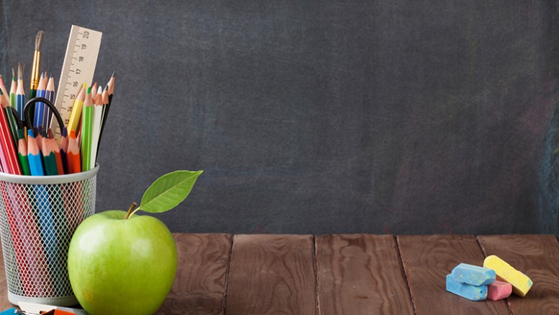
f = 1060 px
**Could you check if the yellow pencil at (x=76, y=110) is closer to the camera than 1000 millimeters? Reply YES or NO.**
YES.

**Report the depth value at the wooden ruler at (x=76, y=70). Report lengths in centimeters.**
Around 85.1 centimeters.

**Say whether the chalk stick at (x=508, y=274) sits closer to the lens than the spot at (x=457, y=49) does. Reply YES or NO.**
YES.

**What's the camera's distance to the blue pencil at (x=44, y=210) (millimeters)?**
Around 821 millimeters.

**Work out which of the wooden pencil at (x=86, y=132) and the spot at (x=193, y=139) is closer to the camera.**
The wooden pencil at (x=86, y=132).

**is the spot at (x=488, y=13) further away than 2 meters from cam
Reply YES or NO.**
NO.

